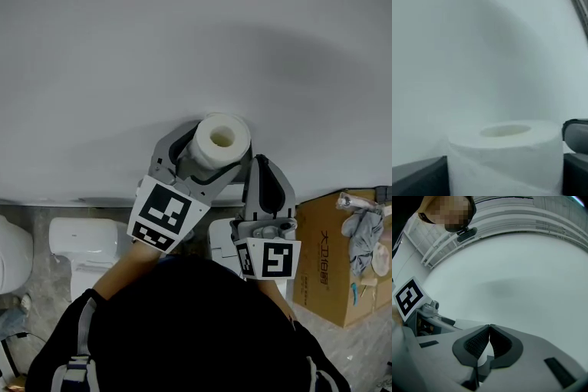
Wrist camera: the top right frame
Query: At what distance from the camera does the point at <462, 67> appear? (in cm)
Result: Approximately 15.4 centimeters
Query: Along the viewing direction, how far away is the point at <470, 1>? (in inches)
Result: Approximately 6.7 inches
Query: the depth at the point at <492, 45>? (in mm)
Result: Approximately 192 millimeters
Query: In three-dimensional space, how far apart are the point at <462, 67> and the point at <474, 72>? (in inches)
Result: Approximately 0.7 inches
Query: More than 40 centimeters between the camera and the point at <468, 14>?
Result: No
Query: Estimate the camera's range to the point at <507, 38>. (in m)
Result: Approximately 0.220 meters
